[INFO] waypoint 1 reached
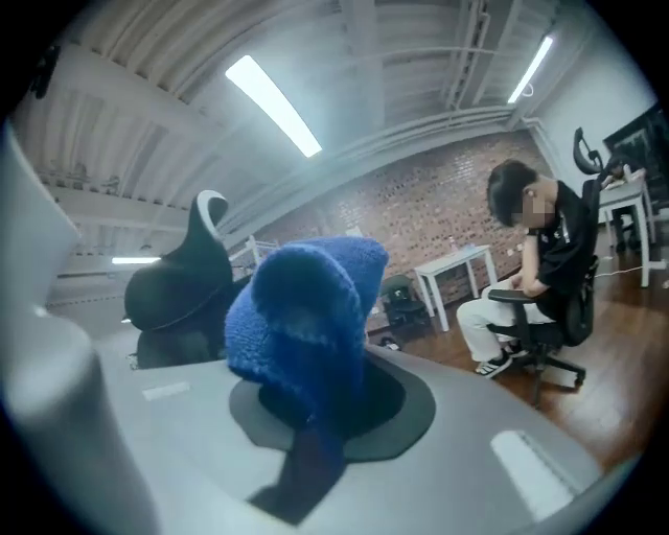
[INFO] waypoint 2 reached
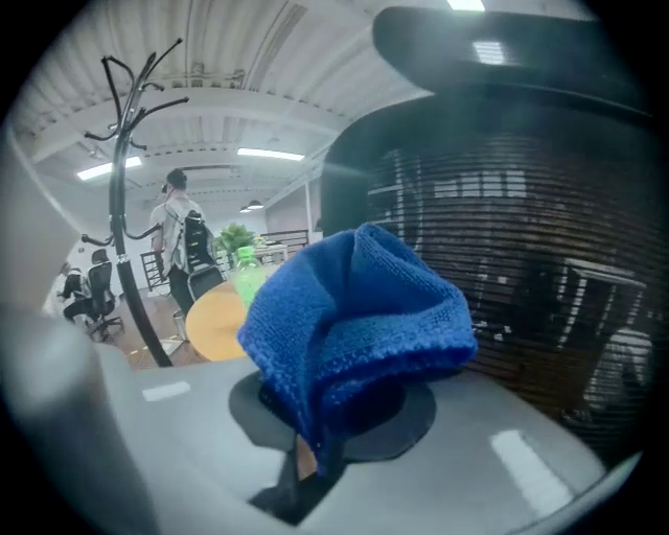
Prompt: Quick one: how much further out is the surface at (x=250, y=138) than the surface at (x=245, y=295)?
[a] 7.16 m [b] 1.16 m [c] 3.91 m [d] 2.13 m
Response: d

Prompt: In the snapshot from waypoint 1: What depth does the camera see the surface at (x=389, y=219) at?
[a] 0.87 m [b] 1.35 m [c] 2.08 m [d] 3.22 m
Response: c

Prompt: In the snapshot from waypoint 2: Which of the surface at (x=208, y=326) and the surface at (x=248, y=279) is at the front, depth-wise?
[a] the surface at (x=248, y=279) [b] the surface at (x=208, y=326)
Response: a

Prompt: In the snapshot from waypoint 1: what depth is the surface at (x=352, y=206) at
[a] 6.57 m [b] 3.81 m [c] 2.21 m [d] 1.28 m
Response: c

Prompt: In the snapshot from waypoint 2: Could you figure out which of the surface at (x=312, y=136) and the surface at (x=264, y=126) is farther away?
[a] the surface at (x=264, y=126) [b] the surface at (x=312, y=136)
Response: b

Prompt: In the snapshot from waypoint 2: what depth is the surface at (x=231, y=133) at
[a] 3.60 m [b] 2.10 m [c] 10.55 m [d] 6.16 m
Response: b

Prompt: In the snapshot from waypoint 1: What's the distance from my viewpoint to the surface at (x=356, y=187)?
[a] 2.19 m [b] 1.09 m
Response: a

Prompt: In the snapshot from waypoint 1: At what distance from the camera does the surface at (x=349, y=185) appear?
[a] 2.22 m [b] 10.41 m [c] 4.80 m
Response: a

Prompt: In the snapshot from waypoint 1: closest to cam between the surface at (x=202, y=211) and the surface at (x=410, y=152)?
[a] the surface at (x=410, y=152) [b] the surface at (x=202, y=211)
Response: b

